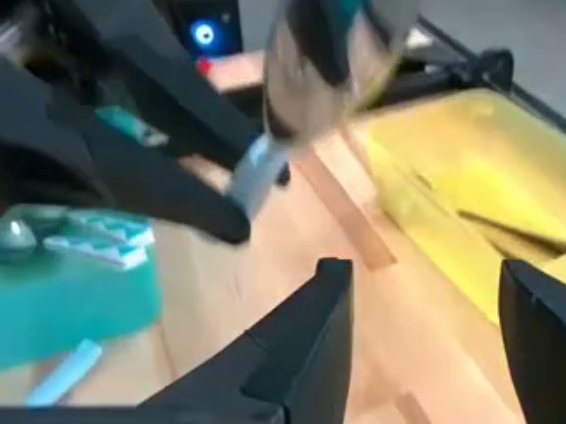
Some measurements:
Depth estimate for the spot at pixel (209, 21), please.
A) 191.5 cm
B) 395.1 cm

A)

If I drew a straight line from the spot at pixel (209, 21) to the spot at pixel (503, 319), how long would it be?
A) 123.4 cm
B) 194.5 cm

B)

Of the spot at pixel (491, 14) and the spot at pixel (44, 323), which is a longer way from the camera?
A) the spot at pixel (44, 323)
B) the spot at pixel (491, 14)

B)

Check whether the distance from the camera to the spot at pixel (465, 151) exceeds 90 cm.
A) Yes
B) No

B)

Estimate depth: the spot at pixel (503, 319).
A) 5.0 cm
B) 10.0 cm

B)

